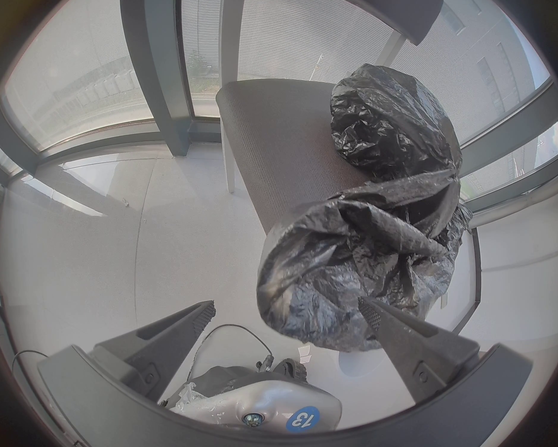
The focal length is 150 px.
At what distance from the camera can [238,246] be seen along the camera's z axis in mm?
536

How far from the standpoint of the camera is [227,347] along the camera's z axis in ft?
1.429

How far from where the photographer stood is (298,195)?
142 millimetres

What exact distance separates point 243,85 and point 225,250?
1.559 ft

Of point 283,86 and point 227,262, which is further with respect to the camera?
point 227,262

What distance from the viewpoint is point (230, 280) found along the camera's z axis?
0.501 meters

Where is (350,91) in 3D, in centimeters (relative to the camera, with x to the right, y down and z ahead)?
(7.6, -14.1, 12.3)

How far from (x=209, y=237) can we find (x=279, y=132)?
46.3cm

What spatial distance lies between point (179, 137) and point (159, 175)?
0.182 metres

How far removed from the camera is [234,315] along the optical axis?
47.4 centimetres

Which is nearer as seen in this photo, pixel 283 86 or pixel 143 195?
pixel 283 86

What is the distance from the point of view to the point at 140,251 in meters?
0.439

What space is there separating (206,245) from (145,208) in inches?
11.42

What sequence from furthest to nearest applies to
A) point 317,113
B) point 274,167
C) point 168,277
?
1. point 168,277
2. point 317,113
3. point 274,167

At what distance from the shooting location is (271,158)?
0.148m

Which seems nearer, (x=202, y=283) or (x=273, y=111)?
(x=273, y=111)

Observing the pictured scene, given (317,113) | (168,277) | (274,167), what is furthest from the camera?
(168,277)

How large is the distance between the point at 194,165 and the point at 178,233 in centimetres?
28.2

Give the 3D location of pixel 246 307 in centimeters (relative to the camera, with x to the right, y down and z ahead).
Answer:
(-11.3, 29.1, 49.1)

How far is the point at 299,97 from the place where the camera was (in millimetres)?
183

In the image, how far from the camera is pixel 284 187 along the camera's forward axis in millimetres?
142

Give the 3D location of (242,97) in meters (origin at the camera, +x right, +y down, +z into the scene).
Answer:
(-0.049, -0.166, 0.166)

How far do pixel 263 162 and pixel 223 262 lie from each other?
44.9 centimetres
